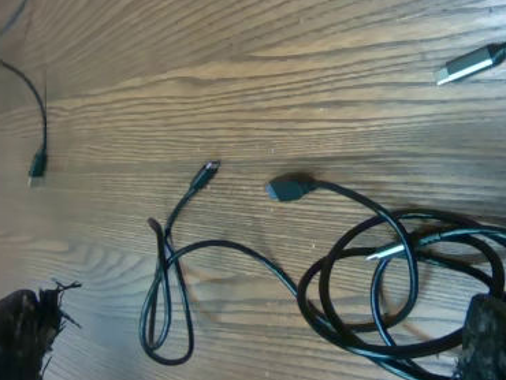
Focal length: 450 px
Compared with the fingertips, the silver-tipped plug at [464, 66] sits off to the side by 4 inches to the right.
